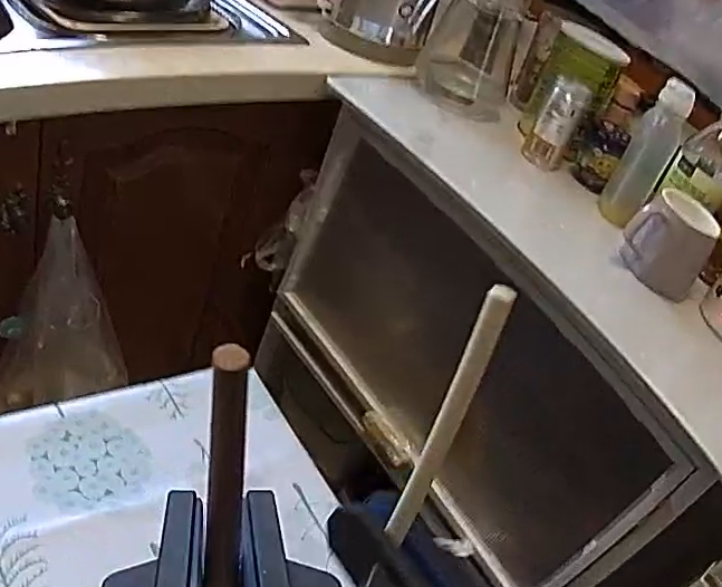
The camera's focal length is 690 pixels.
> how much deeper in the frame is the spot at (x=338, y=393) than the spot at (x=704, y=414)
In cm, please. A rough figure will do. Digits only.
34
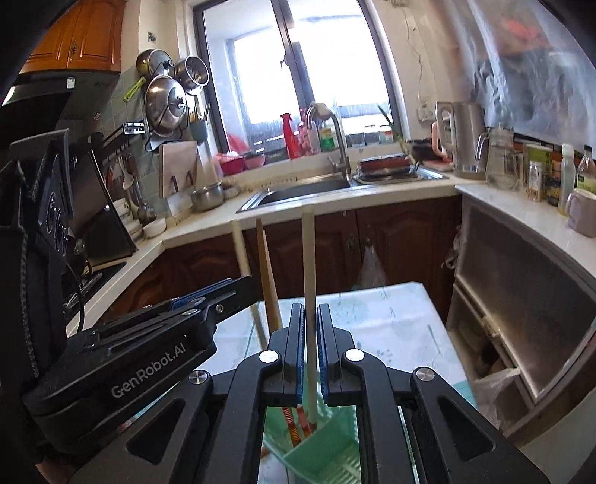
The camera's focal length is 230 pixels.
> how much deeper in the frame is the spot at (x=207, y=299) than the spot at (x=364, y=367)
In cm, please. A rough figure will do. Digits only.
5
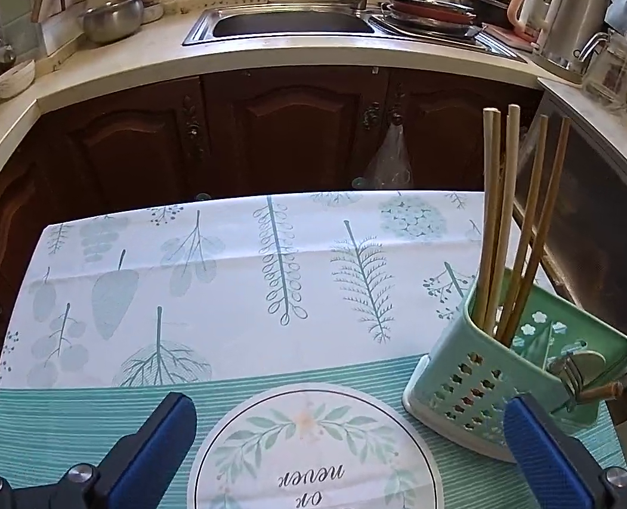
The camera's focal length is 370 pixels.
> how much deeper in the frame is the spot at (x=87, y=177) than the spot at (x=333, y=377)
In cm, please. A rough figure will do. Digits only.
38
